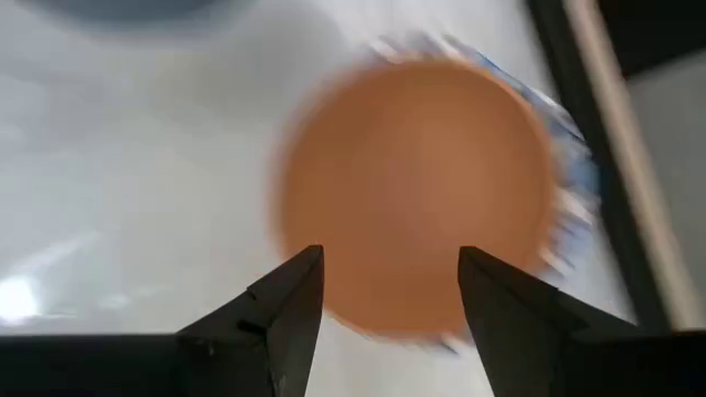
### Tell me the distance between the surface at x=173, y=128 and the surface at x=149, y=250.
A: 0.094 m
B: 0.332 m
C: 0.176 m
A: 0.094 m

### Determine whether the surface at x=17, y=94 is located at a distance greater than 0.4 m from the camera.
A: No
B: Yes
A: No

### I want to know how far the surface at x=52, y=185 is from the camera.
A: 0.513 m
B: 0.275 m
B: 0.275 m

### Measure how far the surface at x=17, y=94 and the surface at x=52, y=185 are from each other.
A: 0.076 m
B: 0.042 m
A: 0.076 m

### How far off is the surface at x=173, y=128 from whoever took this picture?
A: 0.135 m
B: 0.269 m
B: 0.269 m

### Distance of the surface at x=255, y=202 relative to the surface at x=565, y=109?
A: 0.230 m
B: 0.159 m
A: 0.230 m

